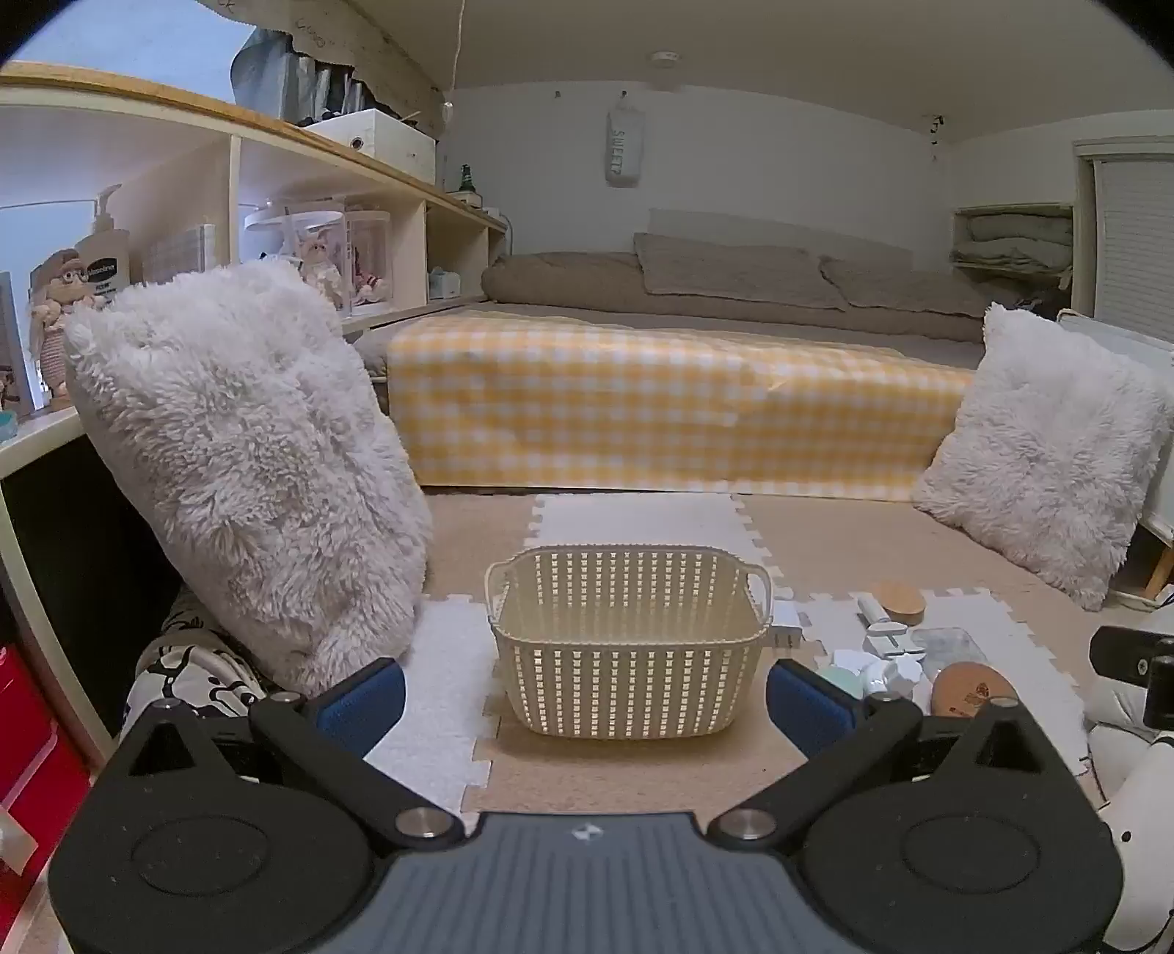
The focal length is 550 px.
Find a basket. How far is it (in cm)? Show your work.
Position in the image: (670, 667)
Edges: (497, 642), (762, 642)
Apparent span = 762 − 497 = 265 px
True span ≈ 17.0 cm
Depth = focal length × true span ÷ apparent span = 550 × 17.0 ÷ 265 = 35.3 cm
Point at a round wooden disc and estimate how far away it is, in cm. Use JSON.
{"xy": [963, 687], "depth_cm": 37.4}
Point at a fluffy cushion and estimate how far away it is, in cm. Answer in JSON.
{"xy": [221, 398], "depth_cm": 28.9}
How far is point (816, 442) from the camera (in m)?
0.758
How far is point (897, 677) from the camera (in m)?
0.370
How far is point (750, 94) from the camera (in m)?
1.604
